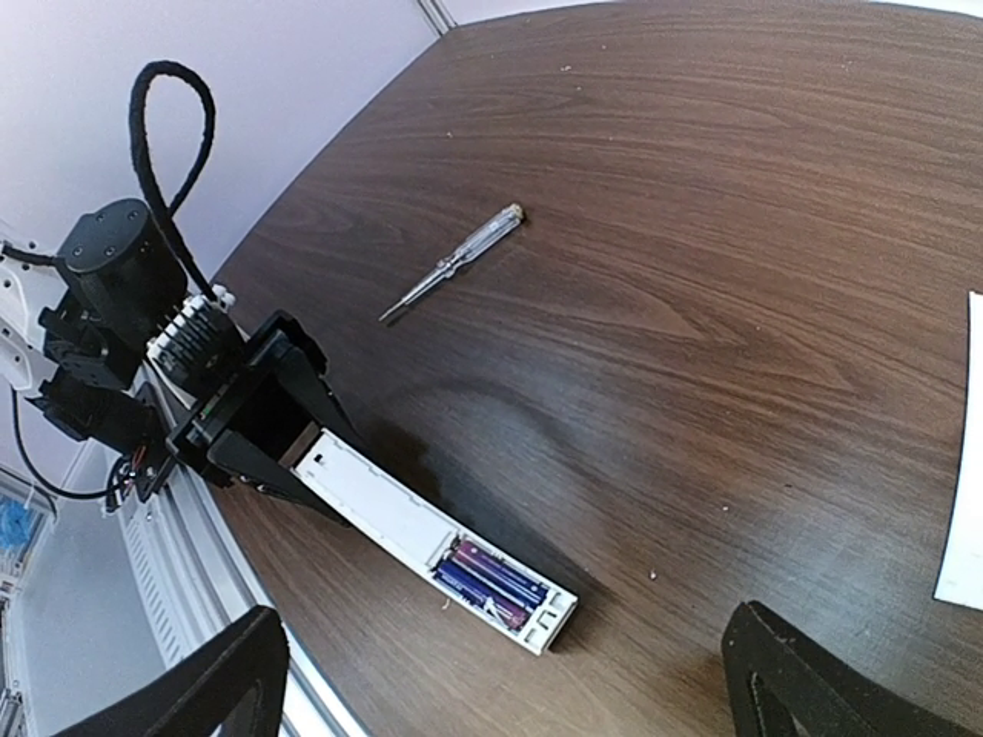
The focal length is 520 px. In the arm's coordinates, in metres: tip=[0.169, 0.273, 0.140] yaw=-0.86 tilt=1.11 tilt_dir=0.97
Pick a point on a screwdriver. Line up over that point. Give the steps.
Screwdriver: pixel (510, 218)
Where the gripper would land: (657, 662)
Offset right in the image ≈ -0.051 m
Offset up in the image ≈ 0.290 m
Image right, in the arm's axes = (cos(yaw), sin(yaw)) = (cos(-0.86), sin(-0.86)) = (0.652, -0.758)
Image up, in the arm's axes = (-sin(yaw), cos(yaw)) = (0.758, 0.652)
Move = offset right × image right + offset up × image up = -0.051 × (0.652, -0.758) + 0.290 × (0.758, 0.652) = (0.187, 0.228) m
Target = tip + move = (0.169, 0.273) + (0.187, 0.228) = (0.356, 0.501) m
Distance to move = √(0.187² + 0.228²) = 0.295 m
Lined up before moving (within 0.02 m)? 0.295 ≥ 0.02, so no
